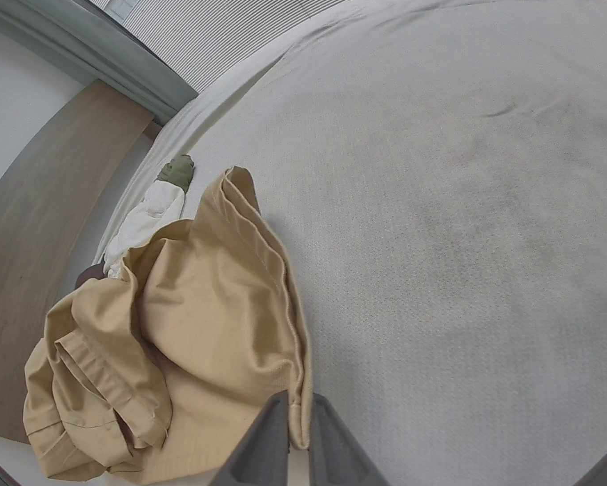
The camera sees the spot at column 469, row 453 at a depth of 5.7 centimeters.
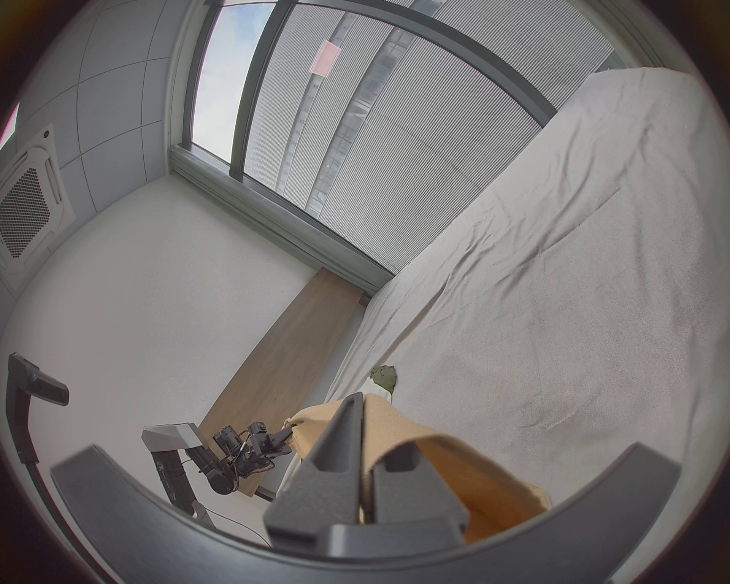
The camera sees the spot at column 327, row 229 at a depth of 148.1 centimeters.
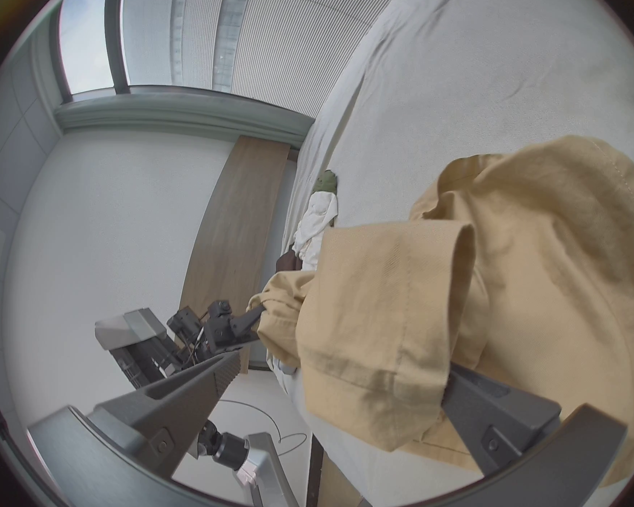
The camera sees the spot at column 477, row 171 at a depth of 12.1 centimeters.
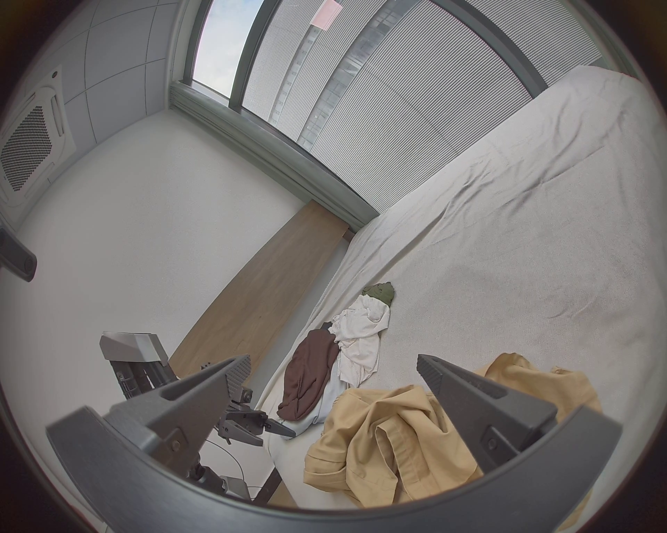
The camera sees the spot at column 464, row 222 at a depth of 42.5 centimeters.
